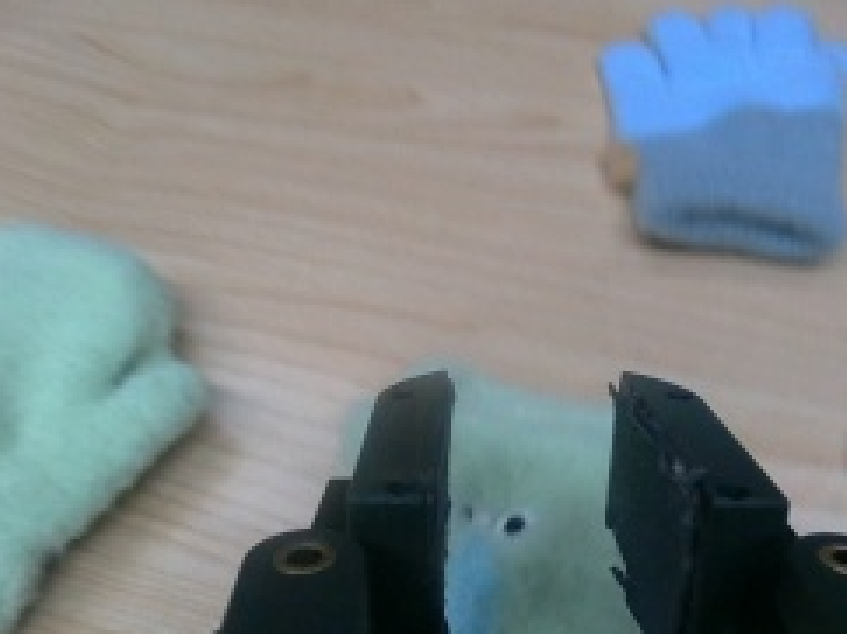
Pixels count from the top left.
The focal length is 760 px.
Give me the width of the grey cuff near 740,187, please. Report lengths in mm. roughly 58 mm
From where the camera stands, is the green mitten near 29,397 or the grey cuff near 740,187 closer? the green mitten
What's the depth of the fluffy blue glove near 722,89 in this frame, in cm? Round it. roughly 25 cm
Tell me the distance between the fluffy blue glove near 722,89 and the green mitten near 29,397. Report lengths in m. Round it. roughly 0.22 m
